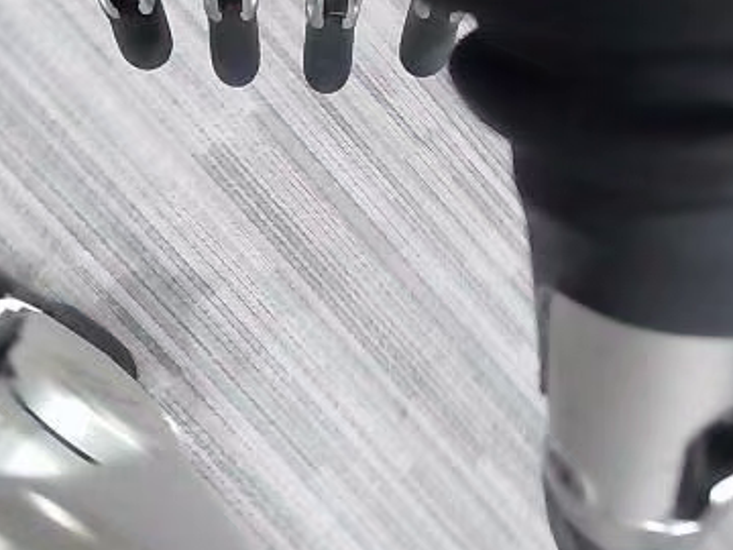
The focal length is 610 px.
1. camera to the point at (634, 257) distance pls
(Unit: centimeters)
roughly 6.8cm
2. Compute the depth of the point at (308, 383) in camera coordinates. (Unit: centimeters)
roughly 60.6cm
3. Let me know whether the point at (491, 308) is farther from the camera than 40cm.
yes
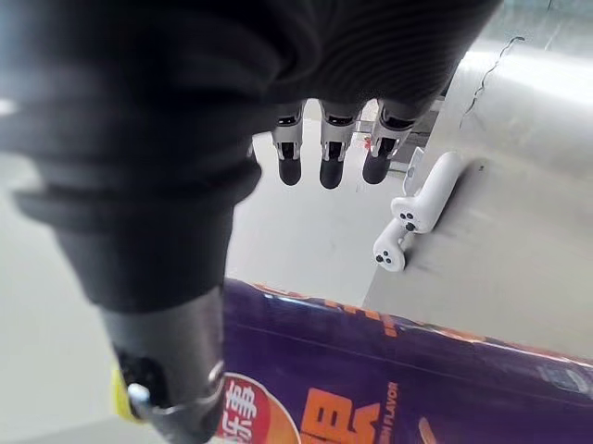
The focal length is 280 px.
4. camera to the white controller at (411, 217) distance pls
(Unit: centimeters)
roughly 47.4cm
5. Compute the depth of the point at (320, 45) in camera coordinates. (Unit: centimeters)
roughly 5.9cm
6. Let me know whether the point at (35, 92) is farther from the camera than 2.4cm.
yes
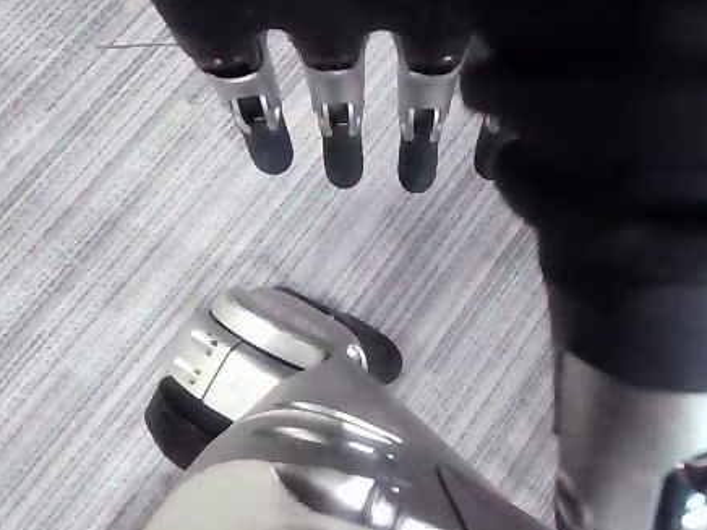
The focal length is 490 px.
7. camera to the point at (83, 128) distance pls
(Unit: centimeters)
roughly 58.0cm
8. Compute the depth of the point at (98, 226) in camera coordinates. (Unit: centimeters)
roughly 57.0cm
9. Let me know whether the point at (255, 99) is farther from the camera than 6cm.
yes
